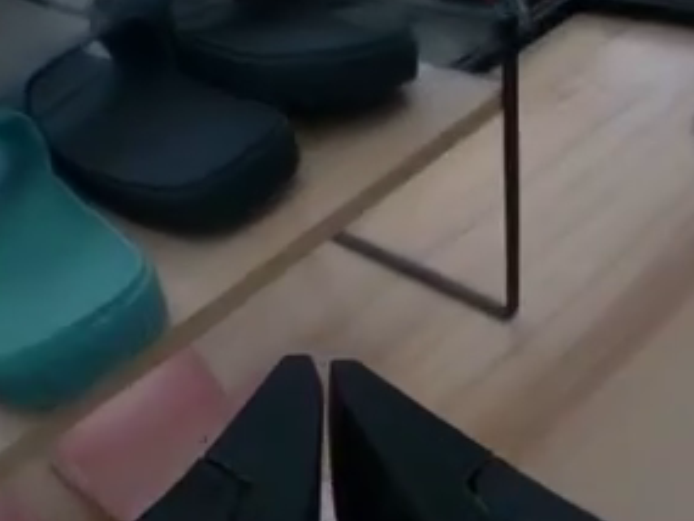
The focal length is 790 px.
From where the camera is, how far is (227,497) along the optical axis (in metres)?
0.066

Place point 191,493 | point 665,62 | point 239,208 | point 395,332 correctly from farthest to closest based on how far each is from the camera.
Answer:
point 665,62
point 395,332
point 239,208
point 191,493

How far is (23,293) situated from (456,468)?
257 mm

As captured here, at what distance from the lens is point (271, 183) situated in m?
0.344

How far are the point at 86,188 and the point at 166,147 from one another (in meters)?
0.045

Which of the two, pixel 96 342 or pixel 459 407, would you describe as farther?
pixel 459 407

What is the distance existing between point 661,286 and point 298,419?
437 millimetres

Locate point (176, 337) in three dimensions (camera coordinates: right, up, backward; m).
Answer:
(-0.067, -0.030, -0.301)

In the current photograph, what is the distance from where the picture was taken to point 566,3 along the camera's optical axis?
772mm

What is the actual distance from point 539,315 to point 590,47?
0.342m

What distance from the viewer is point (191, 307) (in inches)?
12.09

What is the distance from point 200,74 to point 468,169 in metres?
0.263

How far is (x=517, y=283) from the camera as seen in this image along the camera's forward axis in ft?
1.557

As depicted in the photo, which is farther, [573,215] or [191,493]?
[573,215]

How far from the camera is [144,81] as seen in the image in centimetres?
41.1

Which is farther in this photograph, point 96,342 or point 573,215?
point 573,215

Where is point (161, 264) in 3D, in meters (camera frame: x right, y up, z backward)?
(-0.079, -0.002, -0.328)

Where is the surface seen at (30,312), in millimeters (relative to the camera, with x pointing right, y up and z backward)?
(-117, -19, -279)

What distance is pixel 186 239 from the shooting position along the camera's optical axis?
1.113 ft

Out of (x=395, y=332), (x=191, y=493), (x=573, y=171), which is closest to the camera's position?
(x=191, y=493)

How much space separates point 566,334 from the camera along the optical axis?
46.4 centimetres

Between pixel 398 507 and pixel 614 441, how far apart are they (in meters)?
0.358

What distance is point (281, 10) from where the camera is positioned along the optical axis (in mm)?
444
